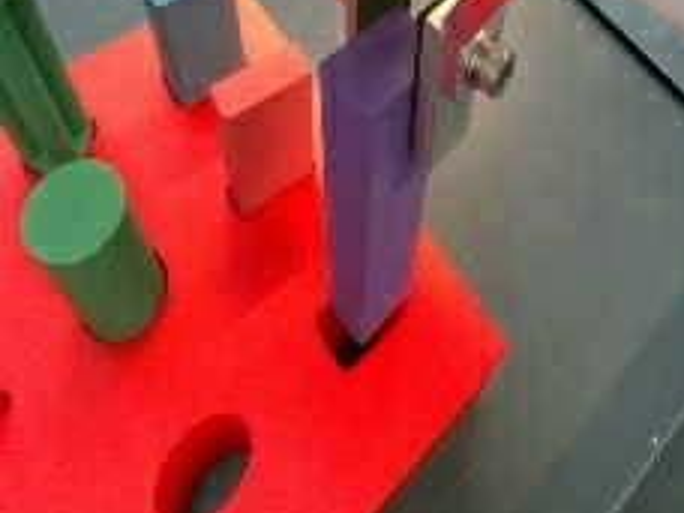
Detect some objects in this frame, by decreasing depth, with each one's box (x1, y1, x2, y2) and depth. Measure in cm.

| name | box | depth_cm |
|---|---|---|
| red rectangular block | [210, 45, 312, 216] | 18.9 |
| green cylinder | [21, 159, 165, 342] | 15.6 |

